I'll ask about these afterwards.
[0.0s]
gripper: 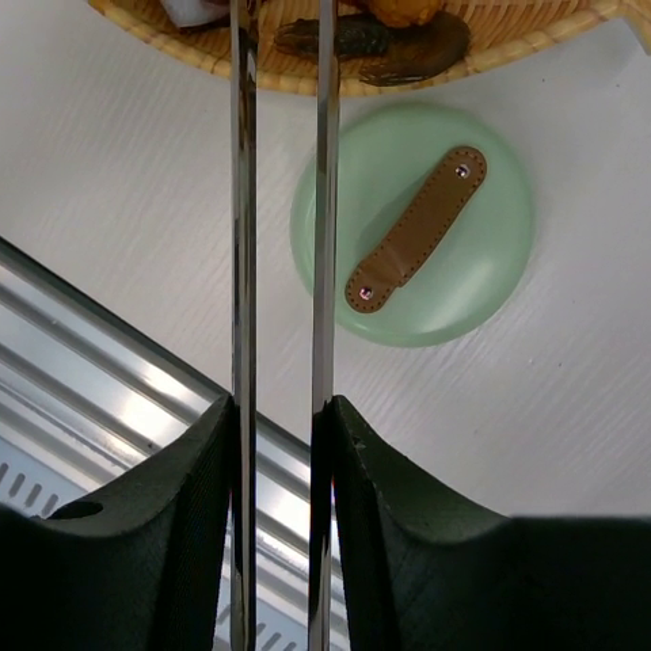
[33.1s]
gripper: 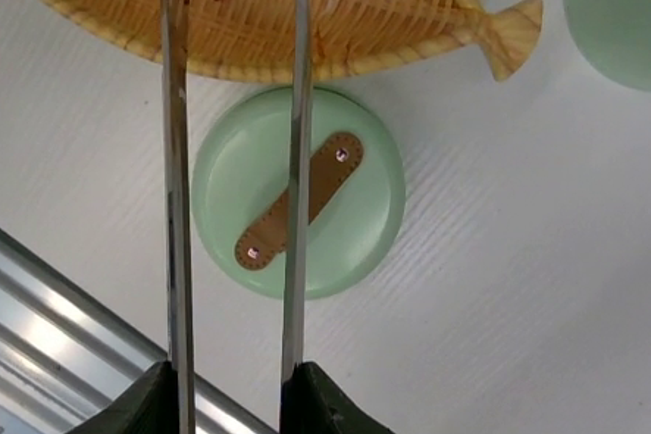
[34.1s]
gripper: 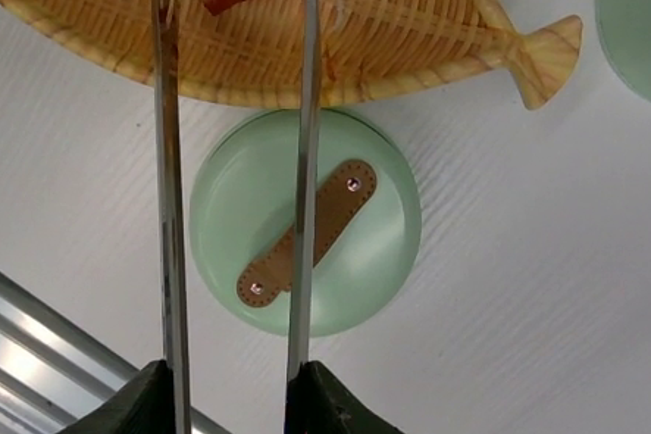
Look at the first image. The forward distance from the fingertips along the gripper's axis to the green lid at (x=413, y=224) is 88 millimeters.
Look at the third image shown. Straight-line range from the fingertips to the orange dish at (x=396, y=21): 160 millimeters.
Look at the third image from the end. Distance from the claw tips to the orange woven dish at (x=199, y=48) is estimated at 150 millimeters.
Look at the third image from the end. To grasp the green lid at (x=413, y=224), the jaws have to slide right.
